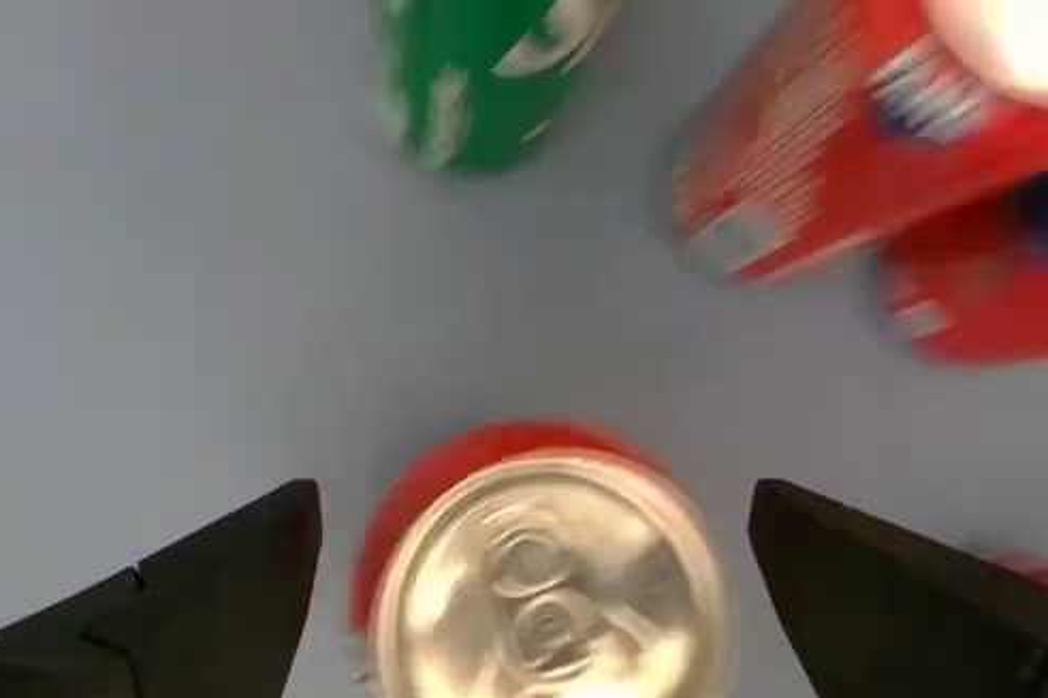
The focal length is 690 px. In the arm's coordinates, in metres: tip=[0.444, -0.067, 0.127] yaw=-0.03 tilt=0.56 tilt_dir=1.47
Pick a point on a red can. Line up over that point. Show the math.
Red can: pixel (545, 609)
Going straight down, the gripper lands at: (537, 510)
Gap right in the picture ≈ 0.000 m
Gap up in the picture ≈ -0.015 m
Picture right, in the arm's axes = (cos(yaw), sin(yaw)) = (cos(-0.03), sin(-0.03)) = (1.000, -0.030)
Picture up, in the arm's axes = (-sin(yaw), cos(yaw)) = (0.030, 1.000)
Move = gap right × picture right + gap up × picture up = 0.000 × (1.000, -0.030) + (-0.015) × (0.030, 1.000) = (0.000, -0.015) m
New position = tip + move = (0.444, -0.067) + (0.000, -0.015) = (0.444, -0.082) m
Distance to move = √(0.000² + (-0.015)²) = 0.015 m
Lined up to begin with (within 0.02 m)? 0.015 < 0.02, so yes
